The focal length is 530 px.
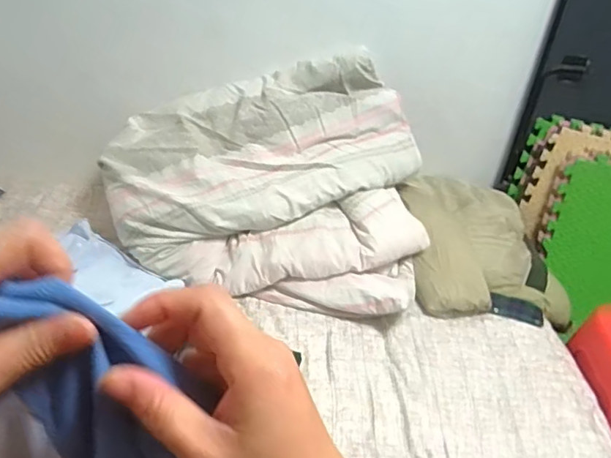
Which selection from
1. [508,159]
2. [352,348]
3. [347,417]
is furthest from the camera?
[508,159]

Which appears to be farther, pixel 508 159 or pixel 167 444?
pixel 508 159

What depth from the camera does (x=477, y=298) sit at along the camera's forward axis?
4.120 ft

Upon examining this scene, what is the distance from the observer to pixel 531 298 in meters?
1.295

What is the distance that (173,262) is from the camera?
1282 millimetres

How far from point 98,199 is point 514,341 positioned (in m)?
1.242

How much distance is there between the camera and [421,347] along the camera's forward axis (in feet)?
3.933

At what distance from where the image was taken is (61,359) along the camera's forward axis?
0.743 feet

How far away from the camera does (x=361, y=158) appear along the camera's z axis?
1353mm

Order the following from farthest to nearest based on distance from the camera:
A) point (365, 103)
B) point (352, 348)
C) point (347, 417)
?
point (365, 103)
point (352, 348)
point (347, 417)

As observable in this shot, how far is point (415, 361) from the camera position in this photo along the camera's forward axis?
1.169 meters

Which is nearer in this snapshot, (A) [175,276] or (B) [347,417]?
(B) [347,417]

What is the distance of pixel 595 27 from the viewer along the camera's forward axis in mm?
1380

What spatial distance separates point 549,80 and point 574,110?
0.114 meters

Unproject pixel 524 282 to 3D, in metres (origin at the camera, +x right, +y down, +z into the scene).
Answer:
(0.535, 0.132, 1.329)

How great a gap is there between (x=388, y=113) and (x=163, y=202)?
0.625 m

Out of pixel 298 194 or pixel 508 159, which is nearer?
pixel 298 194

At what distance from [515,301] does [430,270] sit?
0.678 ft

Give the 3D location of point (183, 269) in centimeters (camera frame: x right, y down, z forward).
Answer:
(-30.1, 10.0, 128.0)

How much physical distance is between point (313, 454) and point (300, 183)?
1.074 m

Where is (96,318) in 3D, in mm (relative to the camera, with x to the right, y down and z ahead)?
(-89, 38, 219)

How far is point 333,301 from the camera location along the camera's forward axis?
1239mm

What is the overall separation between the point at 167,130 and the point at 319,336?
0.658 metres
